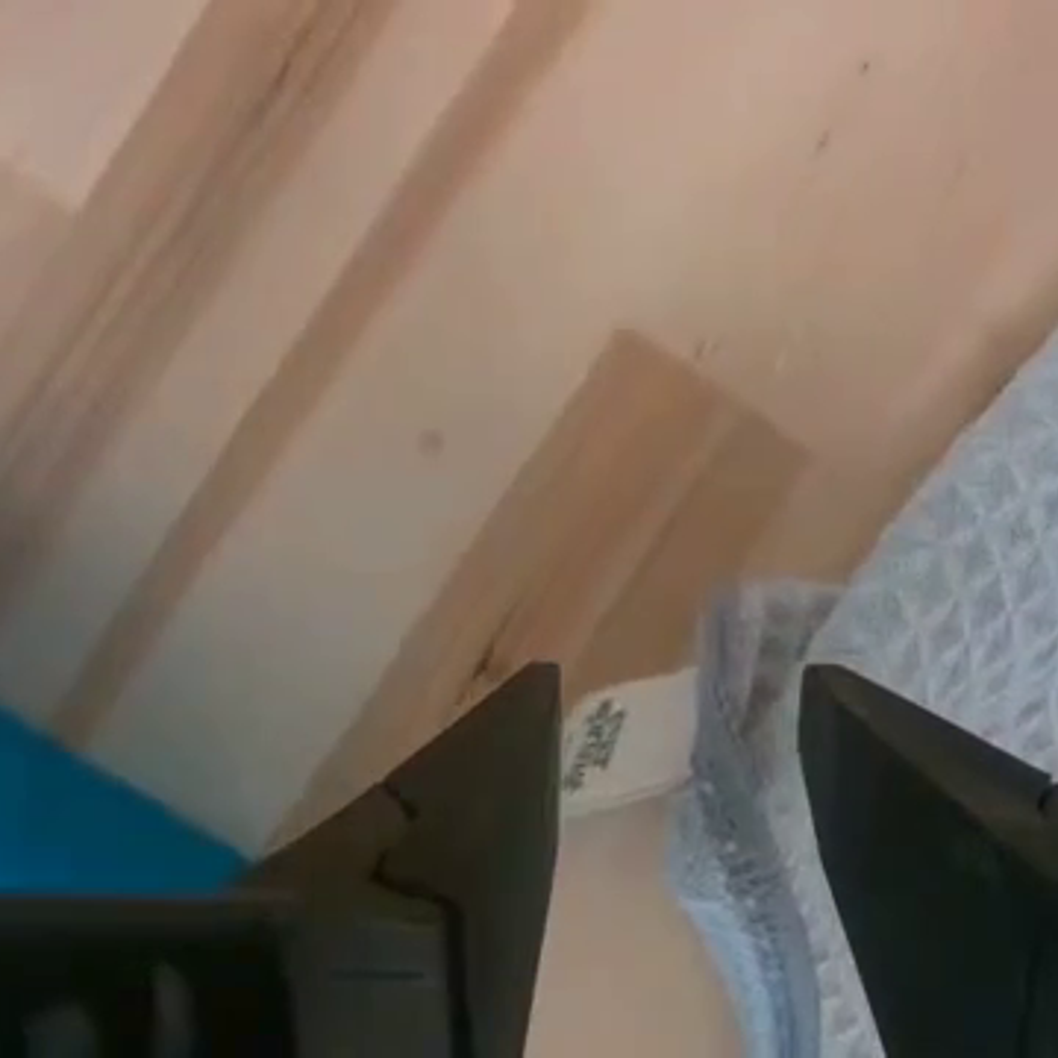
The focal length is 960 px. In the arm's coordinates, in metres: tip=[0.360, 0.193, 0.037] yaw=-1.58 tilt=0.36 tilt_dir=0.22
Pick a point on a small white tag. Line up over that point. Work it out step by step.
Small white tag: pixel (630, 730)
Where the gripper would land: (684, 647)
Gap right in the picture ≈ -0.008 m
Gap up in the picture ≈ -0.014 m
Picture right, in the arm's axes = (cos(yaw), sin(yaw)) = (cos(-1.58), sin(-1.58)) = (-0.009, -1.000)
Picture up, in the arm's axes = (-sin(yaw), cos(yaw)) = (1.000, -0.009)
Move = gap right * picture right + gap up * picture up = -0.008 * (-0.009, -1.000) + (-0.014) * (1.000, -0.009) = (-0.014, 0.008) m
New position = tip + move = (0.360, 0.193) + (-0.014, 0.008) = (0.346, 0.201) m
Length of the move = sqrt((-0.014)^2 + 0.008^2) = 0.016 m
Lined up to begin with (within 0.02 m)? 0.016 < 0.02, so yes
